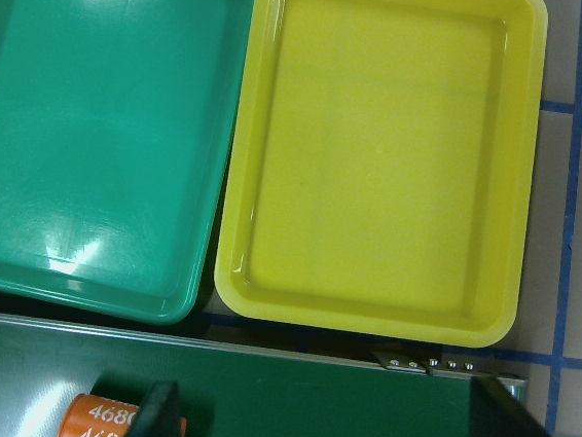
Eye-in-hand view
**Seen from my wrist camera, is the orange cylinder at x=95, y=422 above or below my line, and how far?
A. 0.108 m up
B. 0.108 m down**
B

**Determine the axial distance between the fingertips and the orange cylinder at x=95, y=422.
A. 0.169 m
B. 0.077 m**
A

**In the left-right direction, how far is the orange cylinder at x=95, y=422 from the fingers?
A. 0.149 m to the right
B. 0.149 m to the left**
B

